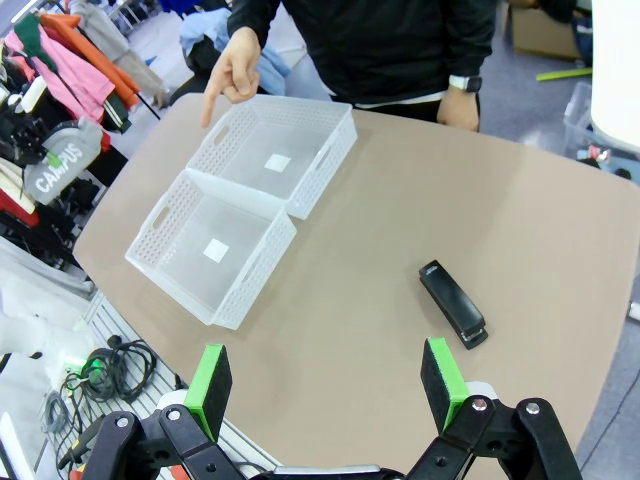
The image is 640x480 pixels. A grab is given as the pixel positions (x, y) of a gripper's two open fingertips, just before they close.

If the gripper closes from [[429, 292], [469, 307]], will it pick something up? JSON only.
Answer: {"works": false, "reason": "too_narrow"}

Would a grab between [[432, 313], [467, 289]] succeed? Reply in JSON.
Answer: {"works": true}

